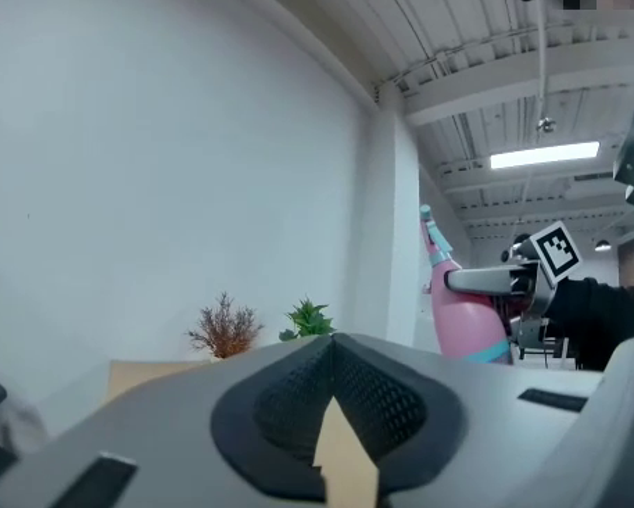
Prompt: What's the z-distance of point (208, 139) from the camera?
Response: Approx. 4.1 ft

Prompt: What's the z-distance of point (194, 263) from the camera?
Response: Approx. 3.9 ft

Prompt: What's the z-distance of point (362, 60) from the camera?
Response: Approx. 7.2 ft

Prompt: What's the z-distance of point (461, 165) from the camera?
Response: Approx. 14.4 ft

